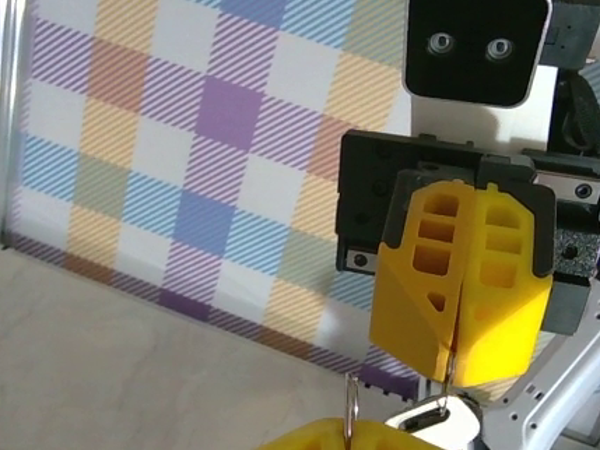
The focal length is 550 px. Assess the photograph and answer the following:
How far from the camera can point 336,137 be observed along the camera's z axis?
780 millimetres

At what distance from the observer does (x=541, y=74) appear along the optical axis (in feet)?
0.594

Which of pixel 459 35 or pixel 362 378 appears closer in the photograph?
pixel 459 35

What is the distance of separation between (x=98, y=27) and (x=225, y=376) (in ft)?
1.731

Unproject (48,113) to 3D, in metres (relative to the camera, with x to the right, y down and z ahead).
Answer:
(-0.385, -0.170, 0.879)

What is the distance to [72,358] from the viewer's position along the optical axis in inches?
27.12

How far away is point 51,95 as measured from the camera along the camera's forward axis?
869 millimetres

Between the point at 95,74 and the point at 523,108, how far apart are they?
77.1cm

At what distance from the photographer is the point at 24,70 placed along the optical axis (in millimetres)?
858

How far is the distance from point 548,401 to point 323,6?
0.552m

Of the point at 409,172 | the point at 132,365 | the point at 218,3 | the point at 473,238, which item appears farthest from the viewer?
the point at 218,3

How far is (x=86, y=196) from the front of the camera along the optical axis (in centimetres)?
90.8

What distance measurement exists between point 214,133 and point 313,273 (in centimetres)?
25.6

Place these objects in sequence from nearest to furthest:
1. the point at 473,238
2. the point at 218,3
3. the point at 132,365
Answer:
1. the point at 473,238
2. the point at 132,365
3. the point at 218,3

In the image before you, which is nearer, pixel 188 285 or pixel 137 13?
pixel 137 13

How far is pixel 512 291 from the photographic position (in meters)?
0.145

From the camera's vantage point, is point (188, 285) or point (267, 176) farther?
point (188, 285)

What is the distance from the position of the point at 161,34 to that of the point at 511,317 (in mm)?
762

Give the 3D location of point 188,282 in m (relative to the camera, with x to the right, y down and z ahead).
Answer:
(-0.181, 0.095, 0.910)

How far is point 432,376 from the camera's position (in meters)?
0.141

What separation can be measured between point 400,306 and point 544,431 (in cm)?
41.0

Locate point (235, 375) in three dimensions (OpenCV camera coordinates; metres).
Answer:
(-0.085, 0.202, 0.739)

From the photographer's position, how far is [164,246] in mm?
901
